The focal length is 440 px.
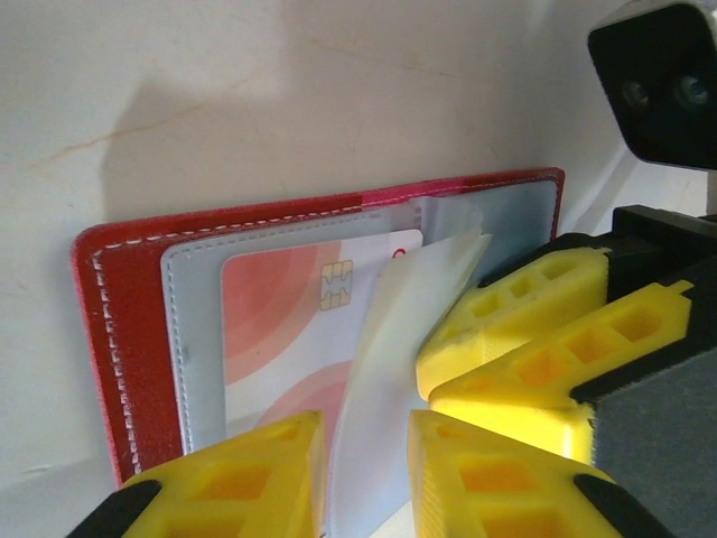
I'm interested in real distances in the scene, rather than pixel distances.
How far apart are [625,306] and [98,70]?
0.116 m

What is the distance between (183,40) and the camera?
73 mm

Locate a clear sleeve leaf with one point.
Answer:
[403, 303]

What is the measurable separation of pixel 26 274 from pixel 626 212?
15.8 centimetres

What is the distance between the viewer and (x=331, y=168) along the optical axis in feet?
0.326

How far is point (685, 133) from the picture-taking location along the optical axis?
0.377ft

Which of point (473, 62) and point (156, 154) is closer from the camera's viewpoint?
point (156, 154)

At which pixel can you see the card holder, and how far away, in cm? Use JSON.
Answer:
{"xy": [111, 325], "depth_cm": 7.5}

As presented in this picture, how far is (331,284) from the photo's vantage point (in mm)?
102

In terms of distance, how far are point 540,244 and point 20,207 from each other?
15.6 cm

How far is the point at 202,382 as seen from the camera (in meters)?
0.089

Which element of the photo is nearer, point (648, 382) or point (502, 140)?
point (648, 382)

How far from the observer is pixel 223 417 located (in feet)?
0.307

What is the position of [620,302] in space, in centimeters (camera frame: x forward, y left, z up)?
(10.5, -6.3, -0.8)

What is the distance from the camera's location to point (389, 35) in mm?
99

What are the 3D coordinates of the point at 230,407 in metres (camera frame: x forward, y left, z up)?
(0.094, 0.028, -0.030)

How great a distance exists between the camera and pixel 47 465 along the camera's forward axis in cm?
7.9

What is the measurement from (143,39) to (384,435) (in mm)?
117

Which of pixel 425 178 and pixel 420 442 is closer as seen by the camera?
pixel 420 442
